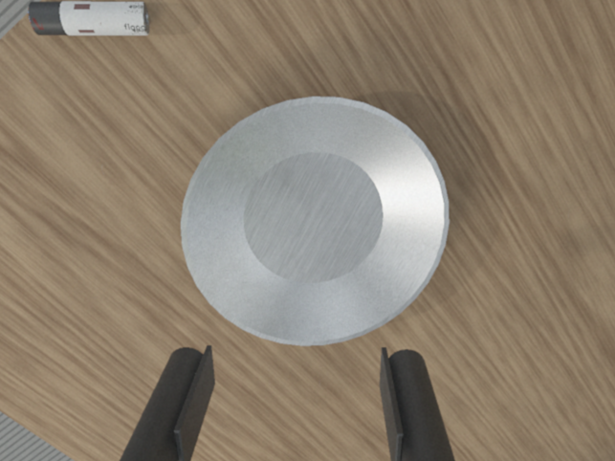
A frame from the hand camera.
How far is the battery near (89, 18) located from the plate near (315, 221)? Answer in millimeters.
around 151 millimeters
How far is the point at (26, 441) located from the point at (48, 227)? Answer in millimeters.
around 1366 millimeters
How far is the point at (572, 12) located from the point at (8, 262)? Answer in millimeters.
around 338 millimeters
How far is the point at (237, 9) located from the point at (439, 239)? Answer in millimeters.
around 162 millimeters
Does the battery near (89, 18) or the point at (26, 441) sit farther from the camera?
the point at (26, 441)
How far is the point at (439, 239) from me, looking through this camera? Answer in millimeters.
around 275 millimeters
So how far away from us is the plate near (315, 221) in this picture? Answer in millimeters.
around 284 millimeters
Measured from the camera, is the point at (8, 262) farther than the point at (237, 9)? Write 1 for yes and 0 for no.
1
